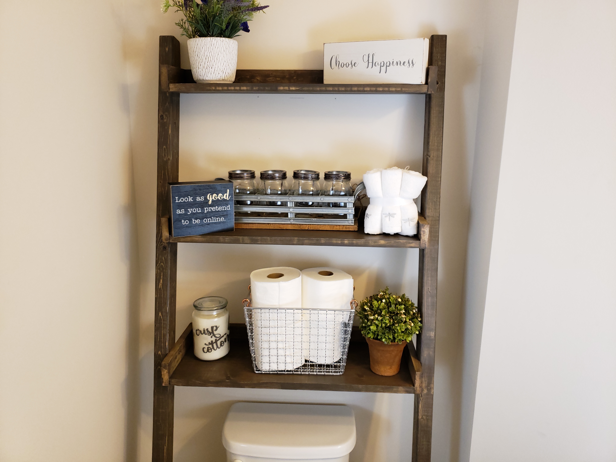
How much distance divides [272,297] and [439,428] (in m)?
0.75

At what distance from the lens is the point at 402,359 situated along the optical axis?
4.21ft

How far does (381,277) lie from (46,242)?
2.97 feet

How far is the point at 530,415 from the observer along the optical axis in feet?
3.76

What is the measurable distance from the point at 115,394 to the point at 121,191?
0.59 metres

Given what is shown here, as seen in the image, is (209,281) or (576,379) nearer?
(576,379)

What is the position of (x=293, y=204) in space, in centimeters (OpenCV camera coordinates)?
(-4, -7, 117)

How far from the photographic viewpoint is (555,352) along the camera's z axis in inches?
43.6

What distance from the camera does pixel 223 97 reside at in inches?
50.8

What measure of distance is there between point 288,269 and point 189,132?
52 centimetres

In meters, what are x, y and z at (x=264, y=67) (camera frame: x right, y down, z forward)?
(-0.13, -0.48, 1.27)

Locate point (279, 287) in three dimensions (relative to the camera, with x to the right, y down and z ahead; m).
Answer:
(-0.07, 0.15, 1.13)

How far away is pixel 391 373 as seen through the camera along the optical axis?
3.85ft

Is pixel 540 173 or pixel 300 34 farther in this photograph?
pixel 300 34

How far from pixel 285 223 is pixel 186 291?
1.49ft

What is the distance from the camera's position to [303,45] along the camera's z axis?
49.4 inches

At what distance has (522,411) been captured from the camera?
1151 millimetres

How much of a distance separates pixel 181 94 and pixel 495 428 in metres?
1.30

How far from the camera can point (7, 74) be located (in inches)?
31.6

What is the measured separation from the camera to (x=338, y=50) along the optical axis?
3.70 feet
